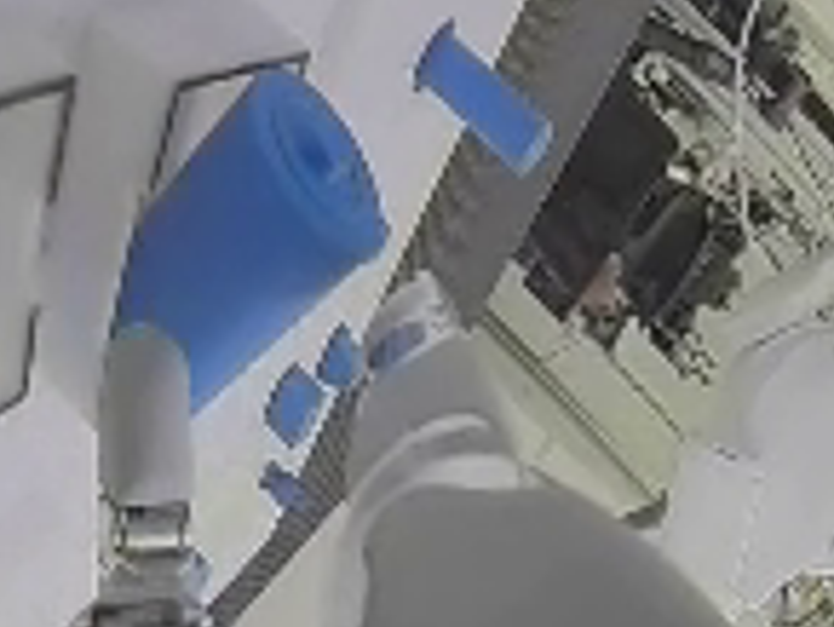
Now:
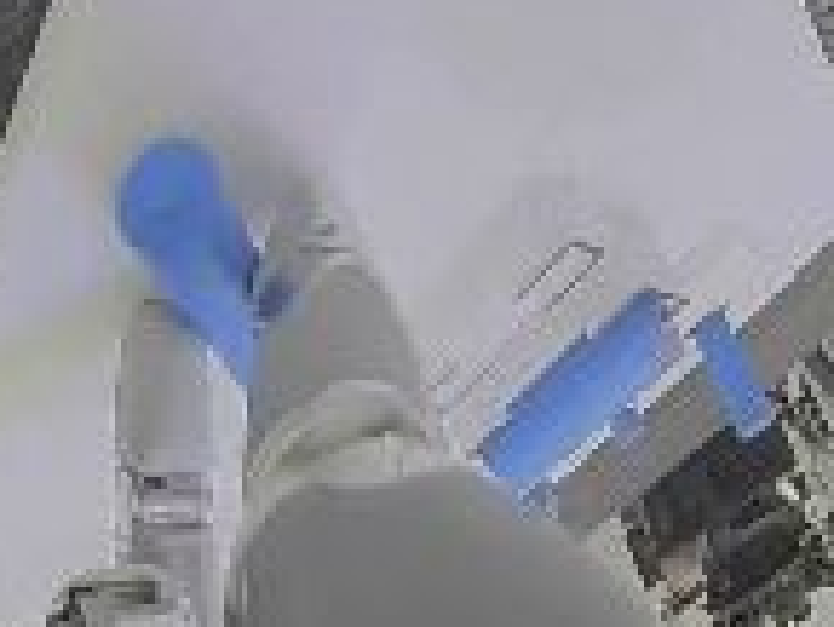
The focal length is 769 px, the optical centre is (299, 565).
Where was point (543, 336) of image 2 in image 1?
[81, 237]
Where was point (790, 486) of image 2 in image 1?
[680, 168]
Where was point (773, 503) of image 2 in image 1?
[668, 193]
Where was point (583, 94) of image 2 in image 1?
out of view
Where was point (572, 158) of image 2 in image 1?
out of view
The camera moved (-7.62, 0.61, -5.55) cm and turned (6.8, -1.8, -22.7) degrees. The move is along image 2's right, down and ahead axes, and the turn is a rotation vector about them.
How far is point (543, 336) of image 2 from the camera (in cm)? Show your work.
Match in image 1: (81, 237)
Lens distortion: too large to triangulate
Depth ≈ 18.2 cm
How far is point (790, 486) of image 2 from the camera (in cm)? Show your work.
Match in image 1: (680, 168)
Lens distortion: too large to triangulate
Depth ≈ 156.3 cm
